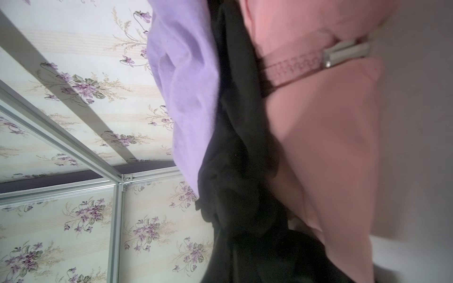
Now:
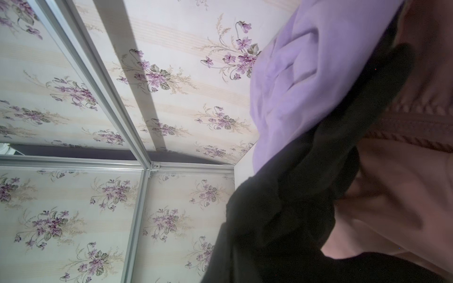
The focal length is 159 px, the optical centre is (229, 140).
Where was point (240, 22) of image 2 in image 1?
[137, 13]
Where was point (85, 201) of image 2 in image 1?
[59, 229]
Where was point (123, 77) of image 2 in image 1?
[50, 94]
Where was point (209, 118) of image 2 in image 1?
[162, 119]
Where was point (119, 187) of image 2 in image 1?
[93, 207]
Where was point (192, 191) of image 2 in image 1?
[170, 195]
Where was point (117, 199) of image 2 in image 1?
[92, 220]
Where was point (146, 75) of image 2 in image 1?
[73, 87]
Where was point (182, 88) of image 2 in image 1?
[118, 93]
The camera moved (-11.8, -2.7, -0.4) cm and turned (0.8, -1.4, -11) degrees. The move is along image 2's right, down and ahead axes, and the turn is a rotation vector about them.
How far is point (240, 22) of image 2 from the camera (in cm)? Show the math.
Same point in image 1: (137, 13)
Lens distortion: small, but non-square pixels can throw off triangulation
Depth ~ 25.6 cm
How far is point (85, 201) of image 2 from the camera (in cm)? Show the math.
Same point in image 1: (59, 229)
Lens distortion: small, but non-square pixels can throw off triangulation
Depth ~ 60.6 cm
